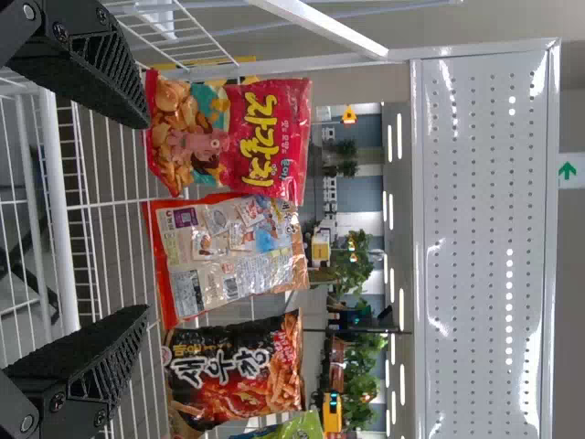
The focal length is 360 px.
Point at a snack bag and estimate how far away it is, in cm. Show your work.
Position in the image: (239, 137)
Edges: (147, 133), (308, 142)
Size in the image = sqrt((308 - 147)^2 + (142 - 133)^2) = 161 px
Actual size: about 21.2 cm
Distance = focal length * actual size / size in the image = 360 * 21.2 / 161 = 47.4 cm
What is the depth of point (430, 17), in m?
1.395
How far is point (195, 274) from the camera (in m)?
0.466
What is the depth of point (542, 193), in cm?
48.7
